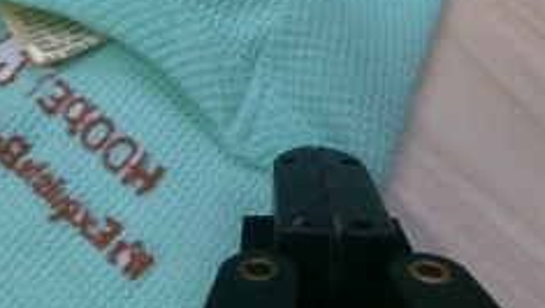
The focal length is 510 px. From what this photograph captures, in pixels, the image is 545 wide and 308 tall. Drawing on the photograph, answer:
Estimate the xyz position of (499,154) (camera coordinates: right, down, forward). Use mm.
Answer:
(56, 0, 126)

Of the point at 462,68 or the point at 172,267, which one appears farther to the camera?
the point at 462,68

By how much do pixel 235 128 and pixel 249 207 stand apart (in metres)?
0.017

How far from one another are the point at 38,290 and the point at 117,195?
2.8 centimetres

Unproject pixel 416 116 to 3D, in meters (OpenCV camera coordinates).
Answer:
(0.035, -0.009, 0.125)

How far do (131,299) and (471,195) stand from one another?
0.083 metres

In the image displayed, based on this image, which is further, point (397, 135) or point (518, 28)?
point (518, 28)

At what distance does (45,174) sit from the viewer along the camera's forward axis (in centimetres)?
12.5

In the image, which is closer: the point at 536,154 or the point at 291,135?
the point at 291,135

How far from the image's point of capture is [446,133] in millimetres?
128

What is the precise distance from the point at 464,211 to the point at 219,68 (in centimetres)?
6.7

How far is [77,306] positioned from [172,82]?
0.181 feet

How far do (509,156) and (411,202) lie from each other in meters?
0.028

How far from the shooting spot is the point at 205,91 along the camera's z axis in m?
0.108

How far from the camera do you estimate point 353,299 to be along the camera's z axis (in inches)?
2.91

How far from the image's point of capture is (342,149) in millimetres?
103

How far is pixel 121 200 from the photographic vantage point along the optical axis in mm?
122

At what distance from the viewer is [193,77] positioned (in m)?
0.109

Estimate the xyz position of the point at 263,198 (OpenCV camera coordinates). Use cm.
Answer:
(-0.2, 0.9, 10.0)

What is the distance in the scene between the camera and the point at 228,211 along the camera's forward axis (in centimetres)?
9.8

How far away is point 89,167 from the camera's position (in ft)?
0.412
